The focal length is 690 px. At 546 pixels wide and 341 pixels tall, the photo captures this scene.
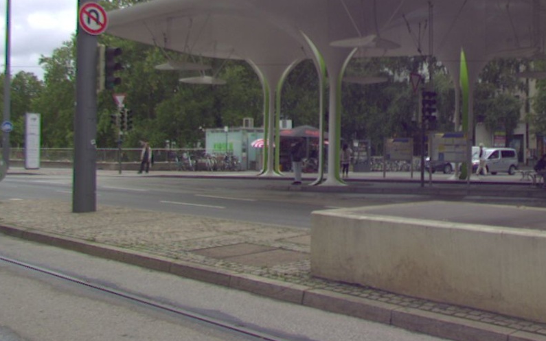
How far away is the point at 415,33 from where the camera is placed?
30.1 metres

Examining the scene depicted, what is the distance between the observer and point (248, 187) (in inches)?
1156

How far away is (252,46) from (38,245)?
970 inches

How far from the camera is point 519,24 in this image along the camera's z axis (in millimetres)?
27890

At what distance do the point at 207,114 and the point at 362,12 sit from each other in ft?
174

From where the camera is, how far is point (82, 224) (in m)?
12.1

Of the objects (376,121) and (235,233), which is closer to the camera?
(235,233)

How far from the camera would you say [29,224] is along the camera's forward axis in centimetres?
1250

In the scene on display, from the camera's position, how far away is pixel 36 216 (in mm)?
13541

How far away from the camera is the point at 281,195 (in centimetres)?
2429

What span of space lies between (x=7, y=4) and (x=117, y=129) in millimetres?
39056

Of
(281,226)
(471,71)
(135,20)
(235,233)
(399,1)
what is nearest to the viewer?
(235,233)

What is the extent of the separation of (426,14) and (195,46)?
1328 cm

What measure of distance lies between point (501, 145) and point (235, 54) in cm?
3079

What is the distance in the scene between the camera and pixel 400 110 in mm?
62883

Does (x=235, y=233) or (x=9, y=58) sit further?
(x=9, y=58)

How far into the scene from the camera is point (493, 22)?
27958 mm

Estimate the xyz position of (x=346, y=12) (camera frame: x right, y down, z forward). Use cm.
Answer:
(229, -481, 2108)

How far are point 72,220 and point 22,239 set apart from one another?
1.59 meters

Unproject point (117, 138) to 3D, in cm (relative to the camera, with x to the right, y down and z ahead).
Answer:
(-1706, -359, 8132)

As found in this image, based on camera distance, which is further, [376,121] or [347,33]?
[376,121]

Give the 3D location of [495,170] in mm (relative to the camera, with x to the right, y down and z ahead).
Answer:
(14453, 66, 43004)

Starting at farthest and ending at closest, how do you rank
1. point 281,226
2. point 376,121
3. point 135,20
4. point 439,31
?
1. point 376,121
2. point 439,31
3. point 135,20
4. point 281,226
